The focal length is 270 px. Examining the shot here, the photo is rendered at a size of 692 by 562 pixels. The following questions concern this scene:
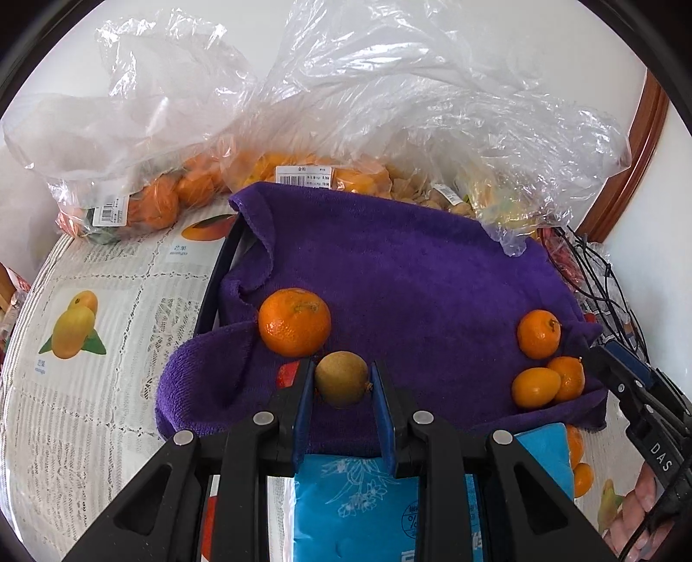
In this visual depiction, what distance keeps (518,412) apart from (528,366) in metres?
0.048

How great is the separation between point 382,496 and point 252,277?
0.154m

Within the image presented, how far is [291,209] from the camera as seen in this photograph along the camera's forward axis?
0.221 metres

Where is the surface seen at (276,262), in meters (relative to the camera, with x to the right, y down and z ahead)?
(-0.051, -0.030, 0.203)

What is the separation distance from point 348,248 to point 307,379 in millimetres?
150

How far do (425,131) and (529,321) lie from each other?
0.187m

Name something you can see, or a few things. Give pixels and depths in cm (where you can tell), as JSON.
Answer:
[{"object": "large mandarin", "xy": [295, 322], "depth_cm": 13.9}, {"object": "tray", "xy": [220, 268], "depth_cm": 15.4}, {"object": "purple towel", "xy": [389, 277], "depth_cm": 21.6}, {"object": "brown-green round fruit", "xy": [340, 384], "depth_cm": 10.8}, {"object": "blue packet", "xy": [360, 505], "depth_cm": 7.0}, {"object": "small red fruit", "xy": [286, 375]}]

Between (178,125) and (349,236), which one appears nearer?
(178,125)

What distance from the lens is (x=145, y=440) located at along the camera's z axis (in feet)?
0.353

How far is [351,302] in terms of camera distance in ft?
0.633

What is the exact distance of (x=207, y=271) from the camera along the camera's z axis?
7.41 inches

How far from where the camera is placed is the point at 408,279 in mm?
219

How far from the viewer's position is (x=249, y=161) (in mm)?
210

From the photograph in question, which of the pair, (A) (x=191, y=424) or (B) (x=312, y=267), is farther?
(B) (x=312, y=267)

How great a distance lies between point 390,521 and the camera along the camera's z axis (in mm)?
67

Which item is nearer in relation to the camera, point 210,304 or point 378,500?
point 378,500

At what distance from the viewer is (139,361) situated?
13.4 centimetres

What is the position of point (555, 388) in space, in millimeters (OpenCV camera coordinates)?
(159, 66, 142)
